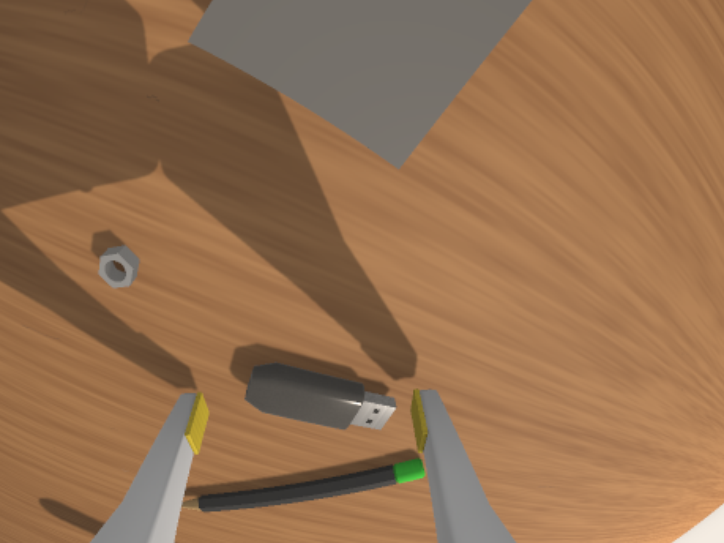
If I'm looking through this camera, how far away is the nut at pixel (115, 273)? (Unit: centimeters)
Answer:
~9.1 cm.
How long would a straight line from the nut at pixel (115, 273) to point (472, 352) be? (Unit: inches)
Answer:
~4.2 in.
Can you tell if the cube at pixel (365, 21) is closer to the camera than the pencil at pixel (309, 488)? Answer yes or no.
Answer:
Yes.
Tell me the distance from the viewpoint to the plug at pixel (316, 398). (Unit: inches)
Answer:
~4.3 in.
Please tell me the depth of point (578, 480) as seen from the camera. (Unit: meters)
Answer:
~0.179 m.
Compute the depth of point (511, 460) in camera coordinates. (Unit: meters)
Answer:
~0.155 m.
